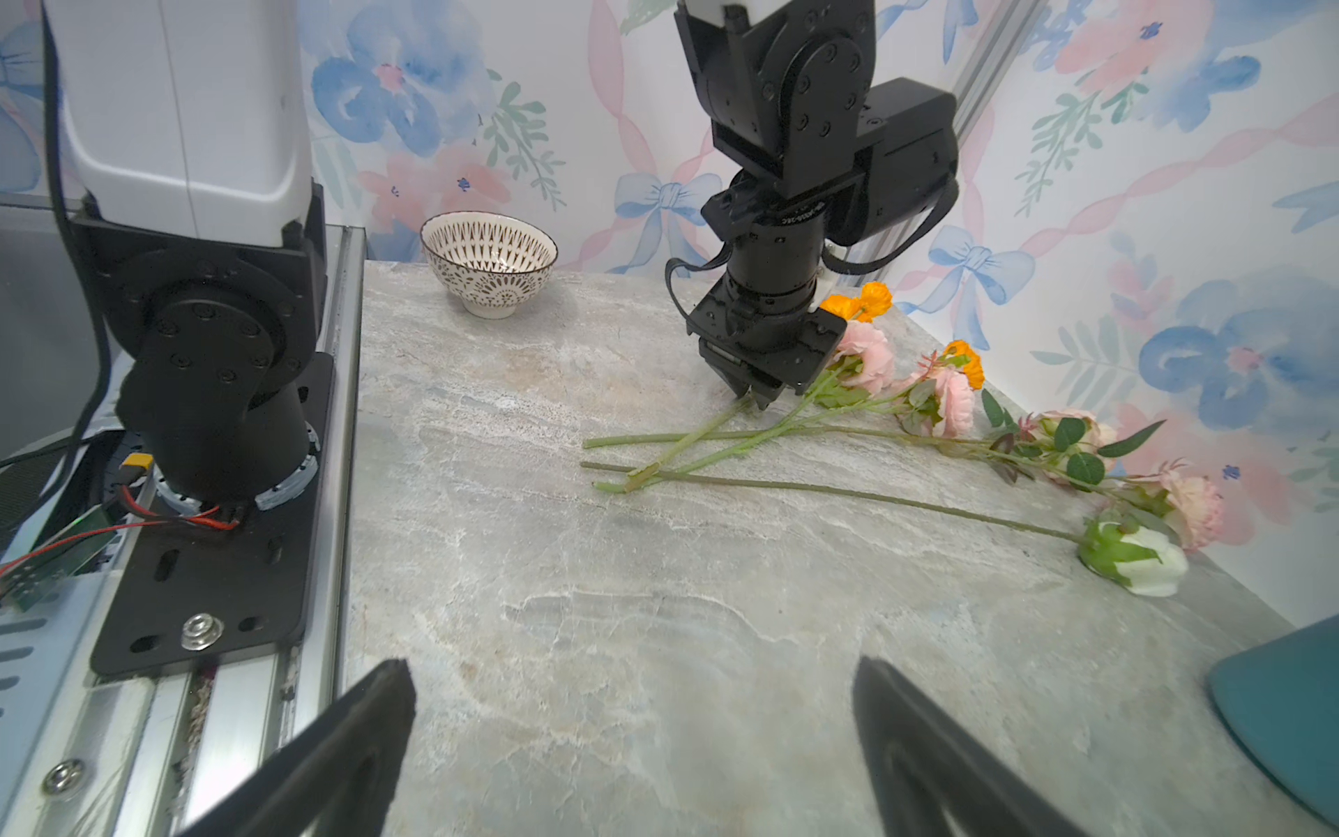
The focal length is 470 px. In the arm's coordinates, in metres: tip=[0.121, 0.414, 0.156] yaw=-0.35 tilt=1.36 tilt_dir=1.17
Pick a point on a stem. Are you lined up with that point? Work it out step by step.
Stem: pixel (597, 466)
Spot straight below the gripper: below the picture
Error right in the picture ≈ 0.010 m
Error up in the picture ≈ 0.189 m
Picture right, in the arm's axes = (cos(yaw), sin(yaw)) = (cos(-0.35), sin(-0.35)) = (0.939, -0.343)
Picture up, in the arm's axes = (-sin(yaw), cos(yaw)) = (0.343, 0.939)
Move = error right * picture right + error up * picture up = 0.010 * (0.939, -0.343) + 0.189 * (0.343, 0.939) = (0.074, 0.174) m
New position = tip + move = (0.121, 0.414) + (0.074, 0.174) = (0.195, 0.588) m
Distance to move = sqrt(0.074^2 + 0.174^2) = 0.189 m
Lined up (within 0.02 m)? 0.189 >= 0.02, so no
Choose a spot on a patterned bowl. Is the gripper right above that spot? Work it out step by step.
Patterned bowl: pixel (490, 254)
Spot straight below the gripper: below the picture
Error right in the picture ≈ -0.111 m
Error up in the picture ≈ 0.407 m
Picture right, in the arm's axes = (cos(yaw), sin(yaw)) = (cos(-0.35), sin(-0.35)) = (0.939, -0.343)
Picture up, in the arm's axes = (-sin(yaw), cos(yaw)) = (0.343, 0.939)
Move = error right * picture right + error up * picture up = -0.111 * (0.939, -0.343) + 0.407 * (0.343, 0.939) = (0.035, 0.420) m
New position = tip + move = (0.121, 0.414) + (0.035, 0.420) = (0.156, 0.834) m
Distance to move = sqrt(0.035^2 + 0.420^2) = 0.421 m
Lined up (within 0.02 m)? 0.421 >= 0.02, so no
